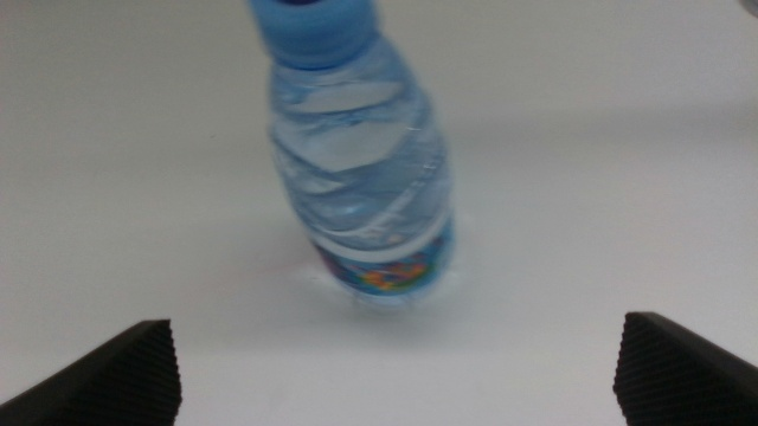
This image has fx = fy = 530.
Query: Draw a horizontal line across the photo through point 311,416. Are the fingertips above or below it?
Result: Above.
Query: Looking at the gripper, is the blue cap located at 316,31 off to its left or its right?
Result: Left.
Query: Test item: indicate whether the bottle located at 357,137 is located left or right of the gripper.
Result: Left.
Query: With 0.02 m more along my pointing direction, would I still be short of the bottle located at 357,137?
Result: Yes.
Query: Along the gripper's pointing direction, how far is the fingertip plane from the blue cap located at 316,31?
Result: 0.7 in.
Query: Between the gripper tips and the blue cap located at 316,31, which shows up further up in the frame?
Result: The blue cap located at 316,31.
